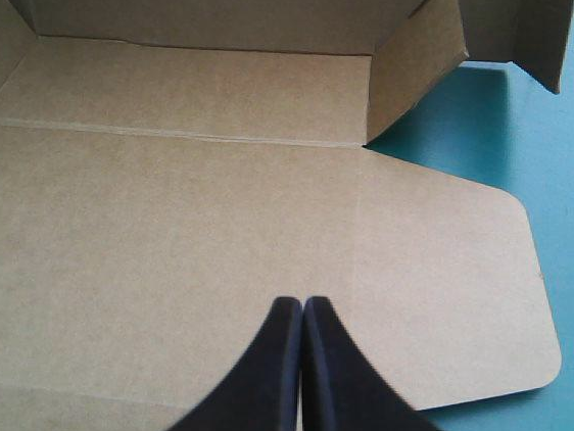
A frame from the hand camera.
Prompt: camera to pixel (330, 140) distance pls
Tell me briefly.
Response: Along the camera's viewing axis, pixel (330, 140) is 0.341 meters out.

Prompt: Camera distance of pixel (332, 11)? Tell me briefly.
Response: The distance between the lens and pixel (332, 11) is 0.360 meters.

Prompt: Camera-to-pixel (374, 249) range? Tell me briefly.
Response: Pixel (374, 249) lies at roughly 0.289 meters from the camera.

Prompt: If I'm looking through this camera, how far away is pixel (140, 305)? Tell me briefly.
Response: The depth of pixel (140, 305) is 0.274 meters.

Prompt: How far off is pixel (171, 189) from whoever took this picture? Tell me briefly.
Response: Looking through the camera, pixel (171, 189) is about 0.322 meters away.

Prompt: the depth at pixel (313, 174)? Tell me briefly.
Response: From the lens, pixel (313, 174) is about 0.324 meters away.

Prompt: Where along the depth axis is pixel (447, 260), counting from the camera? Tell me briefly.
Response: Pixel (447, 260) appears at a camera distance of 0.285 meters.

